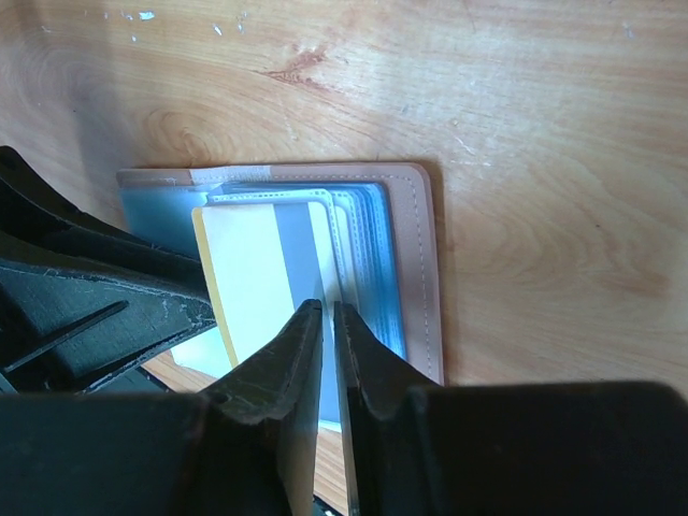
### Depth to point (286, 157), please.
15.6 centimetres

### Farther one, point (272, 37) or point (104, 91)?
Point (104, 91)

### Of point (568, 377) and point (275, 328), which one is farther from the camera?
Point (275, 328)

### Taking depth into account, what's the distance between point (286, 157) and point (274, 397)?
10.1 centimetres

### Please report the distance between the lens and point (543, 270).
12.1 centimetres

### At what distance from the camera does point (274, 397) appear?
7.3 centimetres

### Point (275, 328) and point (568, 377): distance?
9.5 centimetres

